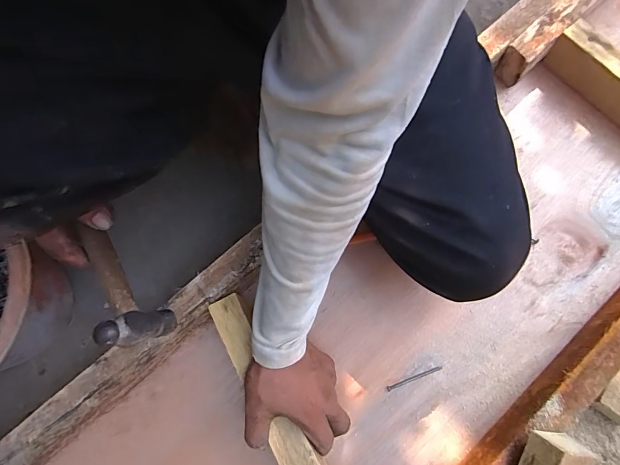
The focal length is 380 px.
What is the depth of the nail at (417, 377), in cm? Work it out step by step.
Opposite edges: (385, 390), (442, 366)
True span ~ 7.7 cm
Span in the image = sqrt((442 - 385)**2 + (390 - 366)**2) = 62 px
Depth = focal length * true span / span in the image = 380 * 7.7 / 62 = 47.2 cm
